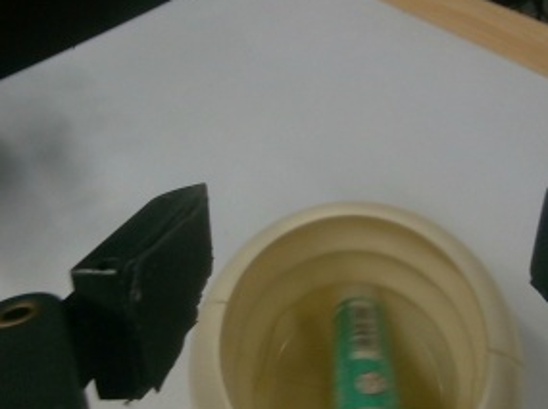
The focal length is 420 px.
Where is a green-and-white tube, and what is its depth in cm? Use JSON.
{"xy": [366, 381], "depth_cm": 15.0}
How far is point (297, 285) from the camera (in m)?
0.18
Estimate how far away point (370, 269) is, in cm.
18.1
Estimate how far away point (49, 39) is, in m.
0.55
